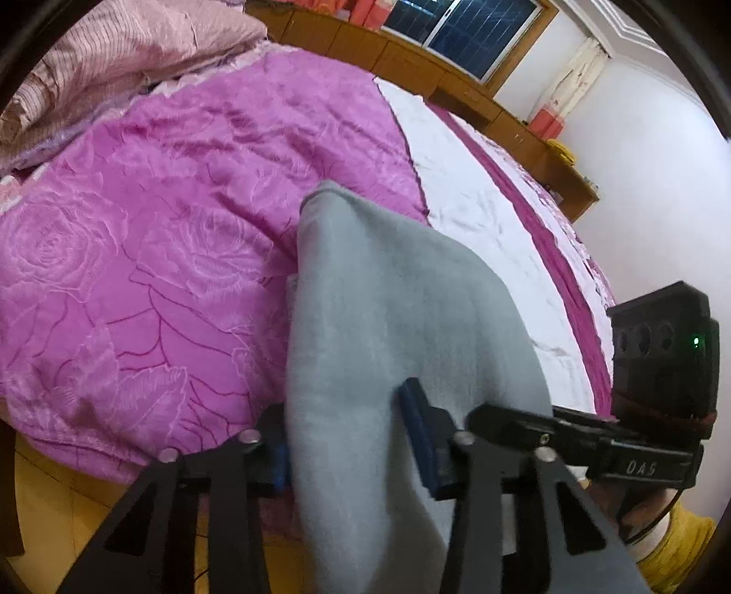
### I want to know how far point <351, 323> is from the camera. Reply in plain English.
It's roughly 11.6 cm from the lens.

### What's the depth of point <426, 192> in this frame? Reply in plain English.
Its depth is about 36.4 cm.

### By what amount is point <222, 140> deeper than point <216, 314>? Reply in plain English.
Something like 8.0 cm.

### How far from the camera would you say point <340, 527> is? Reply in plain English.
The depth is 6.8 cm.

### In terms of depth, which comes first from the camera: point <275, 219> or point <536, 220>? Reply in plain English.
Going with point <275, 219>.

